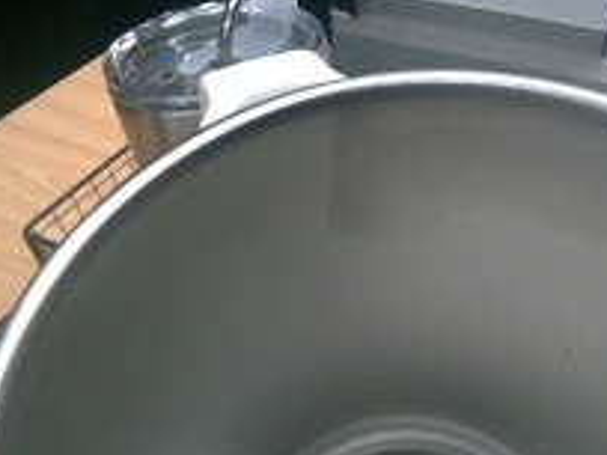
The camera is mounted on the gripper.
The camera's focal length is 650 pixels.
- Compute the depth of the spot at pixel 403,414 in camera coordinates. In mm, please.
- 111 mm.
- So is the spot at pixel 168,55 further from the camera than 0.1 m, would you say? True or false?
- True.
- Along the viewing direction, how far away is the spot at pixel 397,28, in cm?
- 195.9 cm.
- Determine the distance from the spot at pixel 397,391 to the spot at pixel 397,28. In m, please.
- 1.973 m.
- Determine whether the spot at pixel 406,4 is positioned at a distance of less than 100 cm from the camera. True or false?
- False.
